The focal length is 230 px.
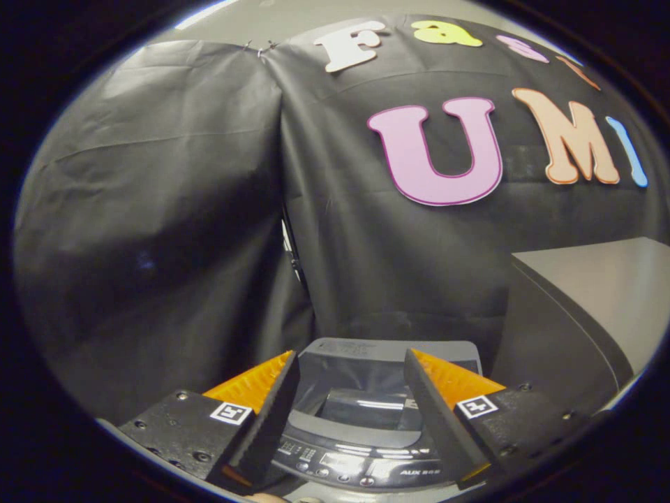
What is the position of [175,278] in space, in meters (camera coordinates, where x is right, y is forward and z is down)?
(-0.308, 0.359, 0.054)

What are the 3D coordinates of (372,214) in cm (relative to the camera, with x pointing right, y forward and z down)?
(6.3, 38.6, -7.4)

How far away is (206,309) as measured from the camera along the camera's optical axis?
15.74 inches

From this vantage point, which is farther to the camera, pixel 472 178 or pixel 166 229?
pixel 166 229

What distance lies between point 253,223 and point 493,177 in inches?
18.83

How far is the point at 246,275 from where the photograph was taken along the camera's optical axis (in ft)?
1.524

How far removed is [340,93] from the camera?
35.8 centimetres

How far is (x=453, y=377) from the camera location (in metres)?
0.092

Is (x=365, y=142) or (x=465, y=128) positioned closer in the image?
(x=465, y=128)

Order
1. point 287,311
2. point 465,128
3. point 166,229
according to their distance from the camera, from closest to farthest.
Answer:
point 465,128 < point 166,229 < point 287,311

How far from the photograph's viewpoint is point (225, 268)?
1.444 ft

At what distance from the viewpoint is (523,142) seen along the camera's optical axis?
221 millimetres

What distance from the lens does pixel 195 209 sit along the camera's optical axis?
0.386 meters

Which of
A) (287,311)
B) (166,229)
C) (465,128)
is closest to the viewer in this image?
(465,128)

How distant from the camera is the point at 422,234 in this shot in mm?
353

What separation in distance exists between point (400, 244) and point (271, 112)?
44.0cm

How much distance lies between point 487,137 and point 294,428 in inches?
22.37

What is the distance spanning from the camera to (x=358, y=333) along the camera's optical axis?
441mm

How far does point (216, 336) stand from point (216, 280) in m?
0.134

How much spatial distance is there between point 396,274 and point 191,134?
0.529 metres

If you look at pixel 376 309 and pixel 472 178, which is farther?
pixel 376 309

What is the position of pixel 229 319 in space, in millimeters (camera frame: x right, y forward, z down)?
(-226, 427, 160)

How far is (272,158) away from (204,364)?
0.535m
